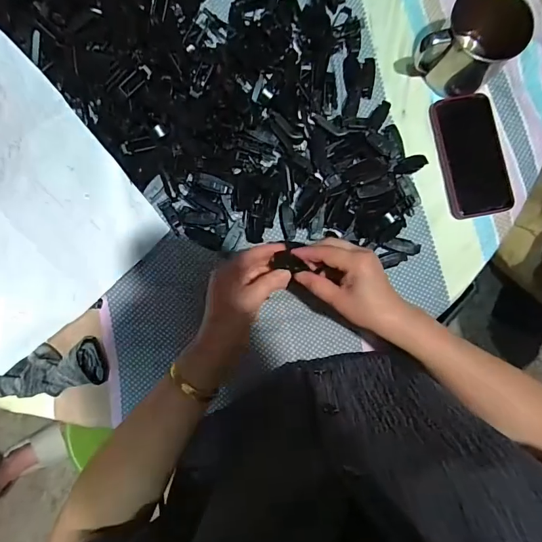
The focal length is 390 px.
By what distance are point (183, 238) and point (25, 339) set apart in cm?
23.3

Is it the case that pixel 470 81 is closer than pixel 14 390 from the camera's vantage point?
No

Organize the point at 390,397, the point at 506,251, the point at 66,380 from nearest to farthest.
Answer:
the point at 390,397
the point at 66,380
the point at 506,251

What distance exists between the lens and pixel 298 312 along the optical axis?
1.671 ft

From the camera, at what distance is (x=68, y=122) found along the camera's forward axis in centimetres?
47.1

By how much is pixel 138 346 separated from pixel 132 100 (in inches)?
11.92

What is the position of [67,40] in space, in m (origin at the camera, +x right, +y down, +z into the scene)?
(-0.246, -0.279, 0.482)

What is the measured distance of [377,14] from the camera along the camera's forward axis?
54.9 centimetres

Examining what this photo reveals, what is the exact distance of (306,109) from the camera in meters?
0.511

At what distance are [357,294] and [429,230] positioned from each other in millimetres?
207

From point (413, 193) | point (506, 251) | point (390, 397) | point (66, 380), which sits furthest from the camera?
point (506, 251)

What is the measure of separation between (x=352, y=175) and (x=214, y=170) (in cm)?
17.4

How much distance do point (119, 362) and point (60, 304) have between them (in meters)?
0.103

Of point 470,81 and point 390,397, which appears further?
point 470,81

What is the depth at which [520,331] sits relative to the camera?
4.277 ft

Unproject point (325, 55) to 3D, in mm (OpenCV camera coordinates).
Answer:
(71, -281, 521)

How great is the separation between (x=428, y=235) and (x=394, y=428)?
297 mm

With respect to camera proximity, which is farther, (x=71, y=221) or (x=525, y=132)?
(x=525, y=132)

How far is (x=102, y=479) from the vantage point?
0.353 meters

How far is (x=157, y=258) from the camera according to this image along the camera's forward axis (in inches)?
20.16

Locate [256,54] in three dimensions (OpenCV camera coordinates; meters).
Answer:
(-0.019, -0.275, 0.506)

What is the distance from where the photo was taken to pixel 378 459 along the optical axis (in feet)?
0.877

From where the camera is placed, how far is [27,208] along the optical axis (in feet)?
1.567
